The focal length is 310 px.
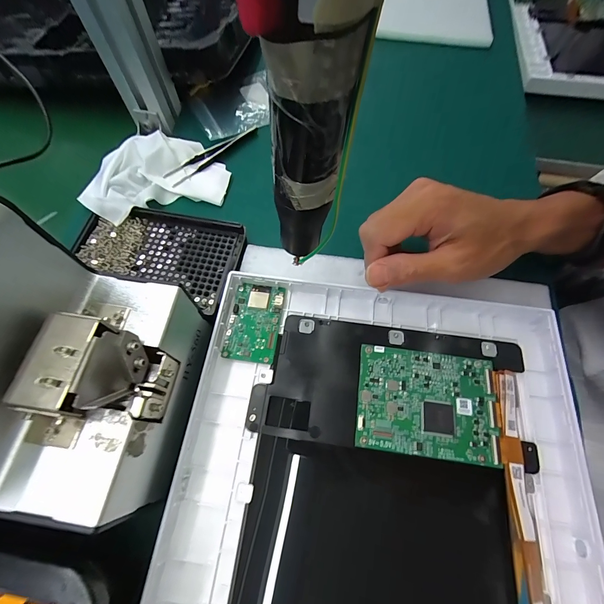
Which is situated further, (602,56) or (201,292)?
(602,56)

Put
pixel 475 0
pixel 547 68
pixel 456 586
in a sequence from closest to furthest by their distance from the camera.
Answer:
pixel 456 586 < pixel 547 68 < pixel 475 0

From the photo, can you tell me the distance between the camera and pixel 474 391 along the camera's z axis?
21.8 cm

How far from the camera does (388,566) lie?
0.35 metres

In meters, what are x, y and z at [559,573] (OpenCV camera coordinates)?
(0.152, 0.160, 0.184)

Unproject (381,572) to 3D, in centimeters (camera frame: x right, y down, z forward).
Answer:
(9.0, 30.5, 35.1)

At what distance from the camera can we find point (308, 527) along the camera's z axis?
0.38m

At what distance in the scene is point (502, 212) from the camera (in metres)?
0.21

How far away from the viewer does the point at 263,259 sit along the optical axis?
0.915ft

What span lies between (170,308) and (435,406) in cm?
18.5

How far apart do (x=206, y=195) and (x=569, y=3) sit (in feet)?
2.25

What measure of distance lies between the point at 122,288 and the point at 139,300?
1.3 cm

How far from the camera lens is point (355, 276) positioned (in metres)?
0.28

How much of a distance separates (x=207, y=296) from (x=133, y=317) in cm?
8.3

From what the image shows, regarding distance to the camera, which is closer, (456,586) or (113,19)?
(113,19)

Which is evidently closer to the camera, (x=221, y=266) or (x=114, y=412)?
(x=114, y=412)

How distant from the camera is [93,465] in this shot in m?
0.15

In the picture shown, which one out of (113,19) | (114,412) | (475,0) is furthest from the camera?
(475,0)

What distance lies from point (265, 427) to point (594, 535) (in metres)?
0.20

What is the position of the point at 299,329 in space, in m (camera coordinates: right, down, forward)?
(-0.002, 0.022, 0.244)

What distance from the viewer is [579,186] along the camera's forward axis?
261 mm

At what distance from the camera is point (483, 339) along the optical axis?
9.39 inches

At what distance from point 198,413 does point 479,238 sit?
22.2 centimetres
